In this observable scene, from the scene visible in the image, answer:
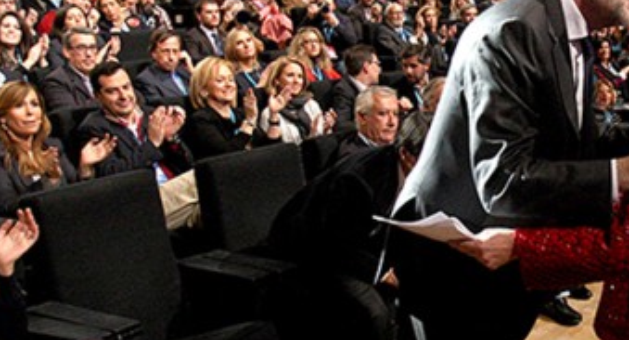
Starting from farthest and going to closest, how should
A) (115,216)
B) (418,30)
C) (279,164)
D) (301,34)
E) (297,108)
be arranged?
(418,30), (301,34), (297,108), (279,164), (115,216)

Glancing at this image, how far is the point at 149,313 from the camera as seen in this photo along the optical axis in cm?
252

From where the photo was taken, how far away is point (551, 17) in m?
1.34

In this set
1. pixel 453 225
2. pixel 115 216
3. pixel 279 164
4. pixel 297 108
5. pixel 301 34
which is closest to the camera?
pixel 453 225

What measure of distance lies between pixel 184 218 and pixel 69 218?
28.8 inches

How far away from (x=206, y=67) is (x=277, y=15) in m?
3.52

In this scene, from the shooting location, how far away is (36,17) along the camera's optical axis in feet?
19.6

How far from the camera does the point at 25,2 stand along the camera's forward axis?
6.24m

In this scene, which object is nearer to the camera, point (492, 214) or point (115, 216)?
point (492, 214)

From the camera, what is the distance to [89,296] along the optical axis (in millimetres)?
2380

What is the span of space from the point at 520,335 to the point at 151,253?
4.30 feet

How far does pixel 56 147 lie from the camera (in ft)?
10.6

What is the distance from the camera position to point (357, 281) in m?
2.63

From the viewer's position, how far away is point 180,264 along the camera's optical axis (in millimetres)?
2670

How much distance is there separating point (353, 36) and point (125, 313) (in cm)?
546

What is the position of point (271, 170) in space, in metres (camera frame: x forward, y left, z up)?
(2.97, 0.13, 0.00)

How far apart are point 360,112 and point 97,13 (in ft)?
9.47

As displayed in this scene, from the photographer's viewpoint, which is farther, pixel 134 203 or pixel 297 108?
pixel 297 108

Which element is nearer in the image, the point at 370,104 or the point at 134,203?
the point at 134,203

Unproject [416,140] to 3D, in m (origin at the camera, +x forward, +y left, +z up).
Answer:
(2.27, -0.24, 0.07)

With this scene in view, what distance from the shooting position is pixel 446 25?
26.7 ft

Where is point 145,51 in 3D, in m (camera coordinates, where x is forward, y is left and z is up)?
(6.11, 1.04, 0.73)

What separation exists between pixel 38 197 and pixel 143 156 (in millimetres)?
1082
